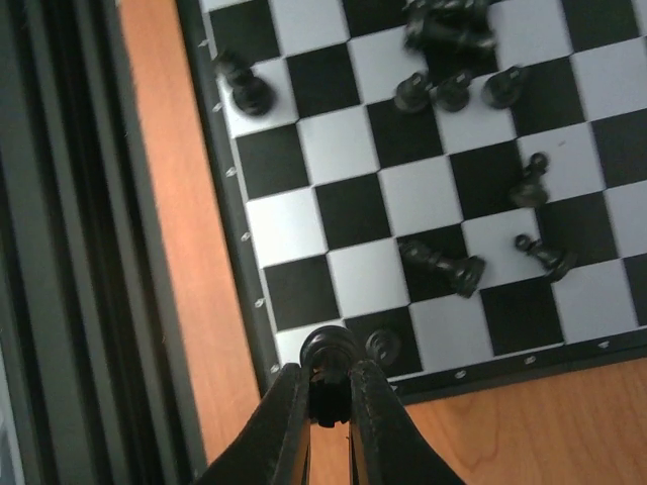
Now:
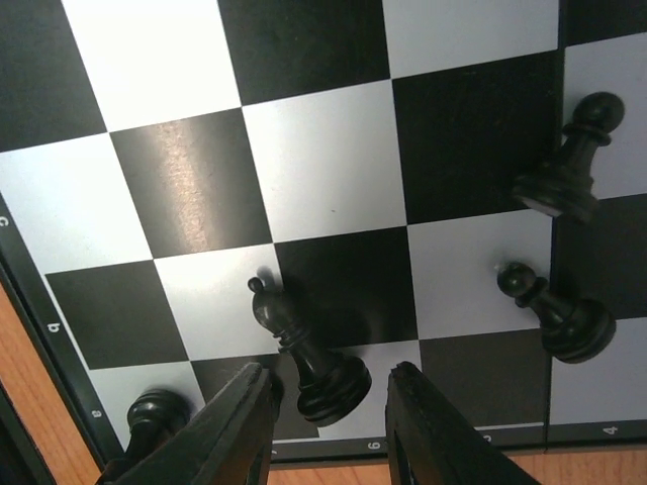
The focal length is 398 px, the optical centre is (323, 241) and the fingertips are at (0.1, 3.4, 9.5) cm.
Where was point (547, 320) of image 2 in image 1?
[546, 264]
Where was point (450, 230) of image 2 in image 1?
[484, 222]
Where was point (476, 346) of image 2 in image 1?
[512, 290]
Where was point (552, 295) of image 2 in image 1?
[543, 248]
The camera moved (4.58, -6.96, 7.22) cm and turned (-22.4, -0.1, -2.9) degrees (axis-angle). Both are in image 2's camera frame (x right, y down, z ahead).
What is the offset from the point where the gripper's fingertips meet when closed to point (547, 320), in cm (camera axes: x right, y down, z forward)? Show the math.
Match in image 1: (546, 264)
Lens distortion: small
Corrected for the turn = (546, 264) rotated by (22.4, 0.1, 2.9) degrees = (561, 116)
Parallax in y = 116 − 320 = -204 px
Pixels from centre = 116 − 241 = -125 px
Depth = (focal length × move down − pixels from centre × move ahead) ÷ parallax = (398 × (-6.96) − (-125) × 7.22) ÷ (-204) = (-2770.08 − (-902.5)) ÷ (-204) = -1867.58 ÷ (-204) = 9.2 cm
Right of the camera = (x − centre x) × depth ÷ focal length = (547 − 323) × 9.2 ÷ 398 = 5.2 cm
Down from the camera = (y − centre y) × depth ÷ focal length = (320 − 241) × 9.2 ÷ 398 = 1.8 cm
From the fingertips = (right, down, depth) − fingertips = (5.2, 1.8, 9.2) − (0.1, 3.4, 9.5) = (5.1, -1.6, -0.3) cm
Is that point where the fingertips would close? no
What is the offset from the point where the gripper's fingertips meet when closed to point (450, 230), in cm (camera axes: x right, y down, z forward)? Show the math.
Match in image 1: (484, 222)
Lens distortion: small
Corrected for the turn = (484, 222) rotated by (22.4, 0.1, 2.9) degrees = (506, 64)
Parallax in y = 64 − 230 = -166 px
Pixels from centre = 64 − 241 = -177 px
Depth = (focal length × move down − pixels from centre × move ahead) ÷ parallax = (398 × (-6.96) − (-177) × 7.22) ÷ (-166) = (-2770.08 − (-1277.94)) ÷ (-166) = -1492.14 ÷ (-166) = 9.0 cm
Right of the camera = (x − centre x) × depth ÷ focal length = (450 − 323) × 9.0 ÷ 398 = 2.9 cm
Down from the camera = (y − centre y) × depth ÷ focal length = (230 − 241) × 9.0 ÷ 398 = -0.2 cm
From the fingertips = (right, down, depth) − fingertips = (2.9, -0.2, 9.0) − (0.1, 3.4, 9.5) = (2.8, -3.6, -0.5) cm
Is that point where the fingertips would close? no
